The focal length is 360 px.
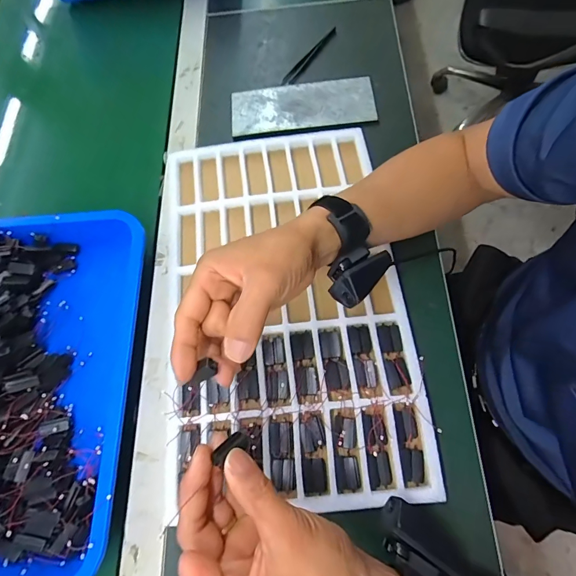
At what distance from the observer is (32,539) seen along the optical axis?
1.133ft

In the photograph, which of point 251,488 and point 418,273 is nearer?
point 251,488

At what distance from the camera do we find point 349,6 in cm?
54.8

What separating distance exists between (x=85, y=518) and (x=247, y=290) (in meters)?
0.28

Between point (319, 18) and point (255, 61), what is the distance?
131mm

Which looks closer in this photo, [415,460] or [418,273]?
[415,460]

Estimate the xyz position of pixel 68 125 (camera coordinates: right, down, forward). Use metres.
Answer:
(-0.486, -0.360, 0.779)

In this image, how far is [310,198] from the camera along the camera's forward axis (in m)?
0.43

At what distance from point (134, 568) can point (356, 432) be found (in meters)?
0.24

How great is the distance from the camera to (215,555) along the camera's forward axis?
9.64 inches

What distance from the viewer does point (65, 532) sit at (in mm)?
341

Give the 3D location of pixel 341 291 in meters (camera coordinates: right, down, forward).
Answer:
(0.047, 0.002, 0.321)

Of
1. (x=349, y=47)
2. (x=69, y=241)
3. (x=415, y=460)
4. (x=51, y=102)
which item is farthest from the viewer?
(x=51, y=102)

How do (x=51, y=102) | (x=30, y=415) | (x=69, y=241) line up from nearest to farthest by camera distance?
(x=30, y=415) < (x=69, y=241) < (x=51, y=102)

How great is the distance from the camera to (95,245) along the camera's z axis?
446 mm

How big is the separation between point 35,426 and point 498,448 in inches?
21.44

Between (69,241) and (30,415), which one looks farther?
(69,241)

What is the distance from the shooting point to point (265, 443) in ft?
1.18

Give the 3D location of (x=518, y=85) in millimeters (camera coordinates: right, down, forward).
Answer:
(787, -691, 1172)

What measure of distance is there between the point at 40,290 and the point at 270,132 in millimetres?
346

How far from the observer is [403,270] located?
38.4cm

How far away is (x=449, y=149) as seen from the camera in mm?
351

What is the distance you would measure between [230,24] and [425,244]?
0.46m
